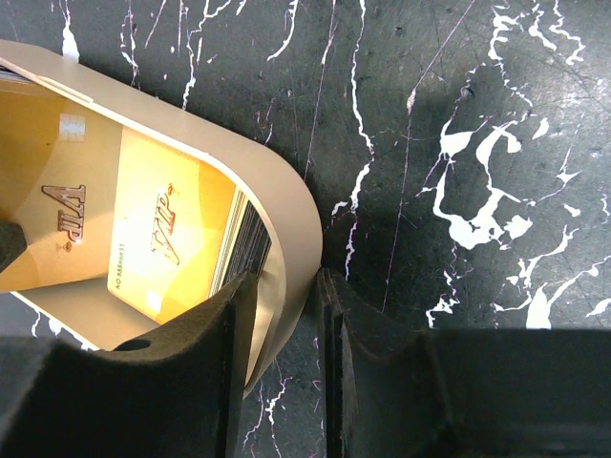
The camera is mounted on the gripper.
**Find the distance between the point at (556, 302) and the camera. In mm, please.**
The camera is 123 millimeters from the point at (556, 302).

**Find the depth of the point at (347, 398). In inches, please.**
Maybe 2.8 inches.

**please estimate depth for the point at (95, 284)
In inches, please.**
7.2 inches from the camera.

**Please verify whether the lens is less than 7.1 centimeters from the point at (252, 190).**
No.

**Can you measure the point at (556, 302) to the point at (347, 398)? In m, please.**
roughly 0.092 meters

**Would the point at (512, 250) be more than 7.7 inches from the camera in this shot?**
No.

